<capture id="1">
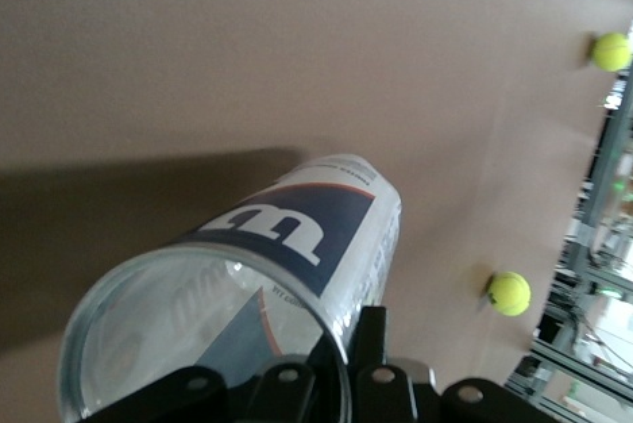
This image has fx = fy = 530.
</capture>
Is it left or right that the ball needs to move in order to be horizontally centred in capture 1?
left
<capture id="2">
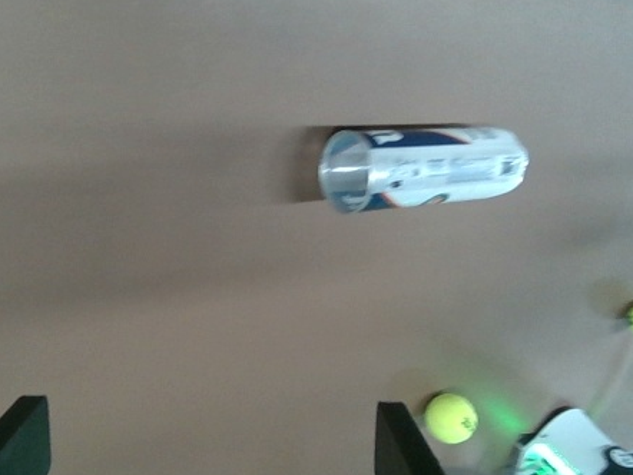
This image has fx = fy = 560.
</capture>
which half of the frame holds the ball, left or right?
right
